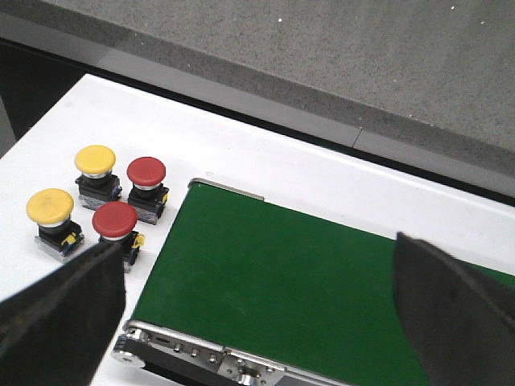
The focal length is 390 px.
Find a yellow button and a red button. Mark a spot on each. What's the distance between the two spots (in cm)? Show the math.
Yellow button: at (51, 205), depth ≈ 35.1 cm
Red button: at (115, 219), depth ≈ 35.4 cm
Offset across the image ≈ 5.6 cm
Depth offset = 35.4 − 35.1 = 0.3 cm
Total distance = √(offset across the image² + depth offset²) = √(5.6² + 0.3²) = 5.6 cm
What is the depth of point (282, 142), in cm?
57.4
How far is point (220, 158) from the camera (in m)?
0.528
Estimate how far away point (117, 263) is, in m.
0.093
